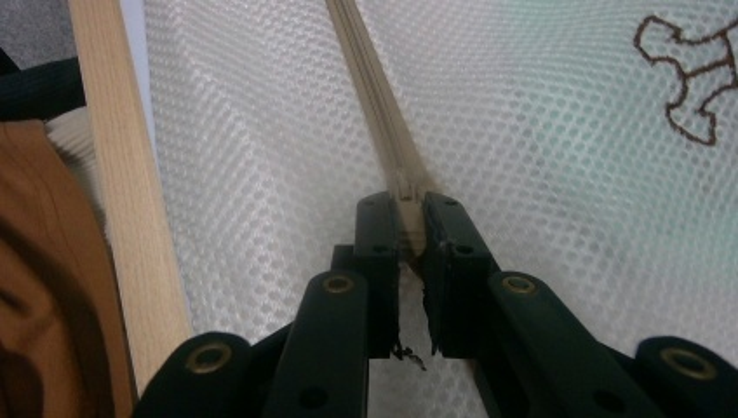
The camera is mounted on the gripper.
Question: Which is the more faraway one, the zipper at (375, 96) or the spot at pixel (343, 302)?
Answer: zipper at (375, 96)

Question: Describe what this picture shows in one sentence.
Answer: A black two-fingered gripper is positioned at a beige zipper-like strip on white mesh fabric, with a strip of light wood and some brown cloth at the left.

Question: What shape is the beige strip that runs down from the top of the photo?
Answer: It is long, narrow and mostly straight.

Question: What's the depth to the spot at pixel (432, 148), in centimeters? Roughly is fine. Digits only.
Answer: 13

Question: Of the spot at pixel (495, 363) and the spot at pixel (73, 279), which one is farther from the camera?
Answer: spot at pixel (73, 279)

